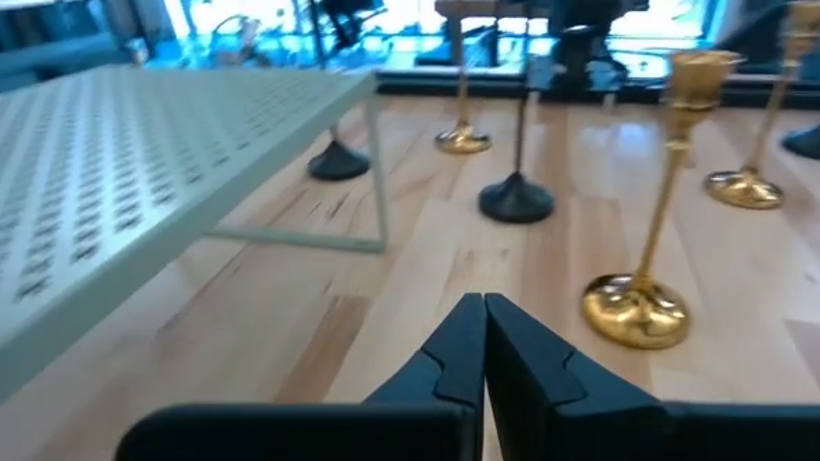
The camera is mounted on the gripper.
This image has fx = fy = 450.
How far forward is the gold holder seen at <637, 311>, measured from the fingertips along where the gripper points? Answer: I'd say 155 mm.
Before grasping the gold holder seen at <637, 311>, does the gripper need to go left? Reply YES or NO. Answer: NO
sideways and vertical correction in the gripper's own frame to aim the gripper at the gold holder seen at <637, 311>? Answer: It's 112 mm to the right and 85 mm down.
